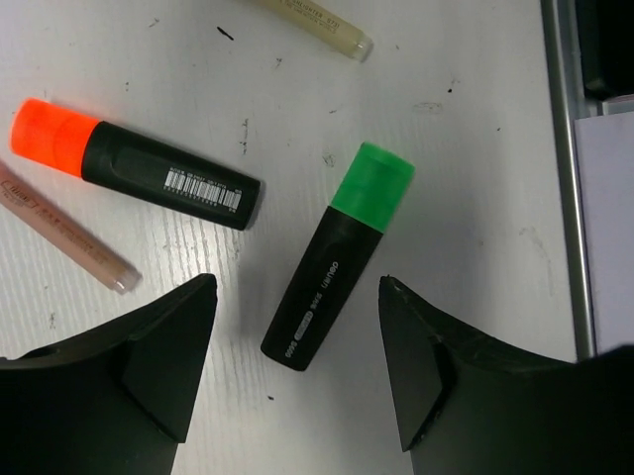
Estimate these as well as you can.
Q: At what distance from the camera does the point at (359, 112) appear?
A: 7.0 in
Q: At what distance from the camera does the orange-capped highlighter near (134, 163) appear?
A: 6.5 in
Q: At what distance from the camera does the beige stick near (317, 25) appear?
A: 6.8 in
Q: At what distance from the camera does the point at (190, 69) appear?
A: 6.9 in
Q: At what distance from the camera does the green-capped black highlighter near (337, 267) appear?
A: 6.6 in
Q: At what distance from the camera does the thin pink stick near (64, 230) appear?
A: 6.7 in
